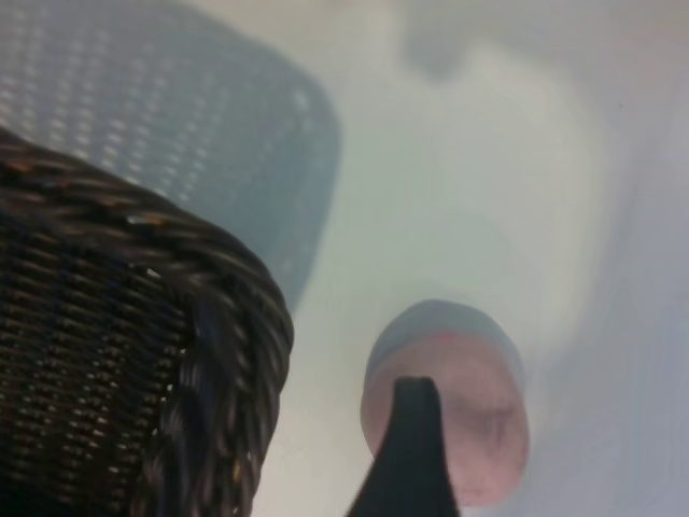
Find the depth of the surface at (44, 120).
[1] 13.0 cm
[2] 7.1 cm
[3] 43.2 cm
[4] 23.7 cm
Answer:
[4]
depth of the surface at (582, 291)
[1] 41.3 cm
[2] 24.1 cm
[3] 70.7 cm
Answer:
[2]
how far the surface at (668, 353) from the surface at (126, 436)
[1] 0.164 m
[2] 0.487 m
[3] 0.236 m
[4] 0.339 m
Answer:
[3]
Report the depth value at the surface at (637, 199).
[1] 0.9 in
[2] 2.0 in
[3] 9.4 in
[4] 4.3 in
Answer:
[3]
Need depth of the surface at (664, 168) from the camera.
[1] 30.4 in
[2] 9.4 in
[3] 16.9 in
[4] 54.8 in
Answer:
[2]
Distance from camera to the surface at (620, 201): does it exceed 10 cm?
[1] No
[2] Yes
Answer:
[2]
